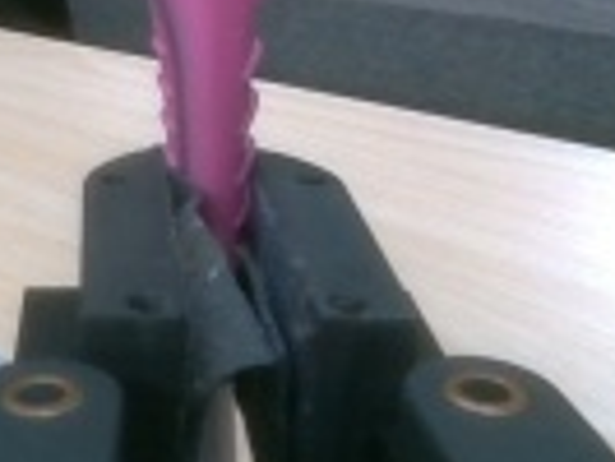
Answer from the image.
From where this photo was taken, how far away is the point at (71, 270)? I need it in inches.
14.1 inches
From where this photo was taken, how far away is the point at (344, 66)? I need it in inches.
61.5 inches
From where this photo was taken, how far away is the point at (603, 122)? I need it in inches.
55.3 inches
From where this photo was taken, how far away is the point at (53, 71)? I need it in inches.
18.2 inches
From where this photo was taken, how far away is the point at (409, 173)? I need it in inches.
15.1 inches
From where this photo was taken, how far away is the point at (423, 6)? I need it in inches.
64.8 inches
